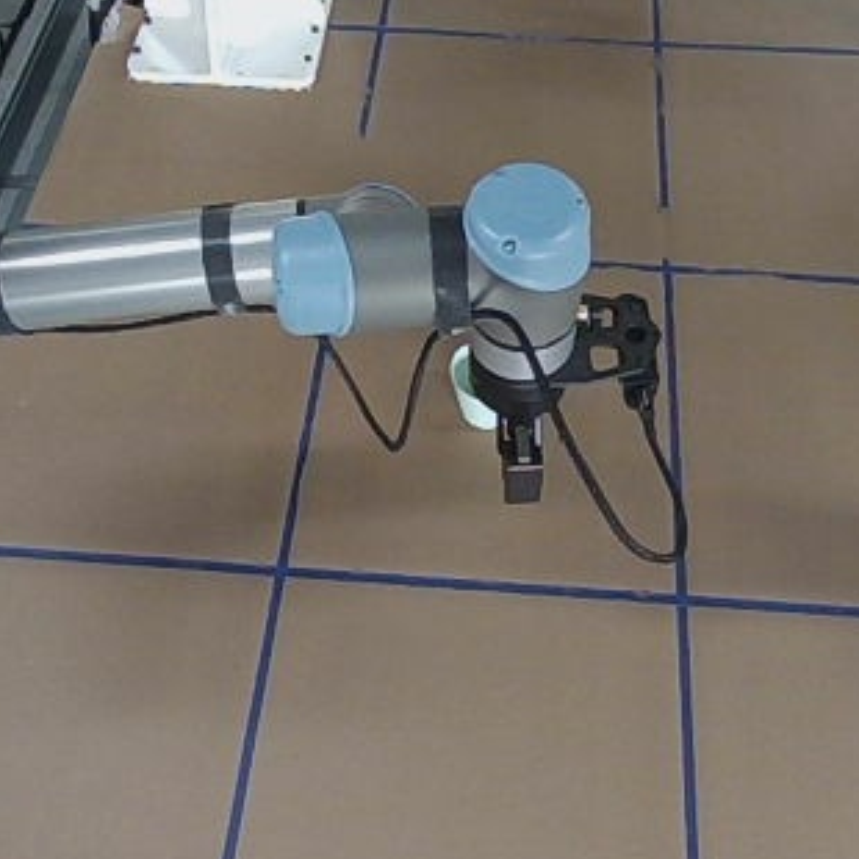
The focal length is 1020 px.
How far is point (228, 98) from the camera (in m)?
1.400
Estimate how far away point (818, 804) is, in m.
0.903
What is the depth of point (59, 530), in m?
1.052
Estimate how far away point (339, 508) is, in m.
1.062
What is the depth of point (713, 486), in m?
1.078
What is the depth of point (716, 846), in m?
0.885
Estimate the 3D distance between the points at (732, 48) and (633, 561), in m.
0.782
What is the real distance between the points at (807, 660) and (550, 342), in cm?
51.5
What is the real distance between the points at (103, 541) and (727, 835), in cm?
65.3
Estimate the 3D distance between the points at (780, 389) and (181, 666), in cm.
68.9
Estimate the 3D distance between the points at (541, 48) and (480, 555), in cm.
75.1
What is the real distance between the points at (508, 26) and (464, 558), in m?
0.800
